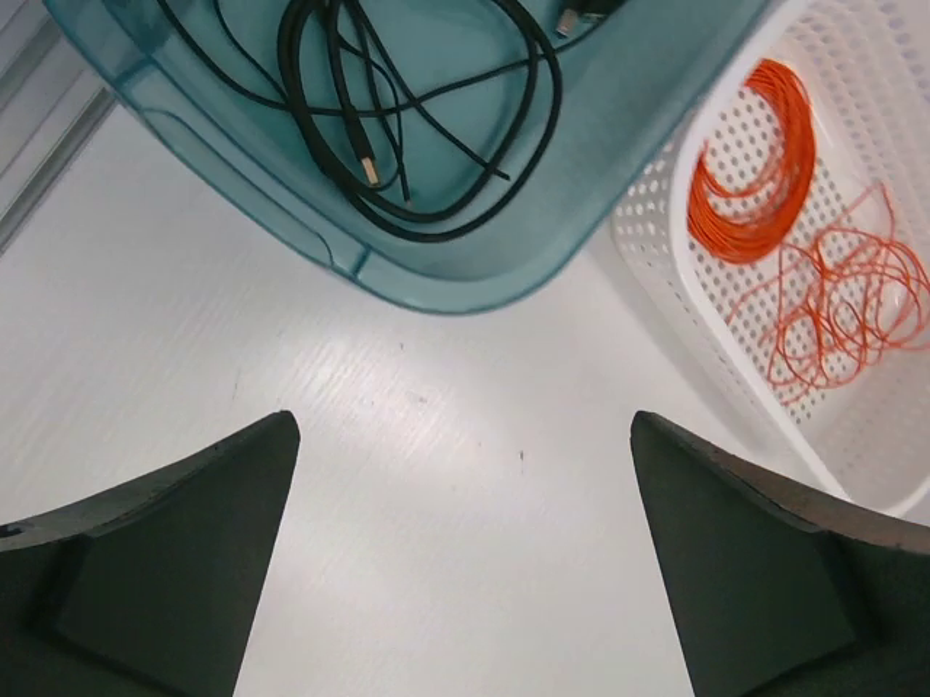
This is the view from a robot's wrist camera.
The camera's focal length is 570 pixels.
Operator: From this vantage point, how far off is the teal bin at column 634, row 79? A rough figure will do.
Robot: Depth: 31 cm.
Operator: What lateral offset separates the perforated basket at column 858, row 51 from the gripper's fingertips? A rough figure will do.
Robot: Roughly 26 cm right for the perforated basket.
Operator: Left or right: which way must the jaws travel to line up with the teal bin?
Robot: Right, no doubt.
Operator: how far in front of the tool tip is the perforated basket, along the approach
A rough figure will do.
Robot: Around 31 cm forward.
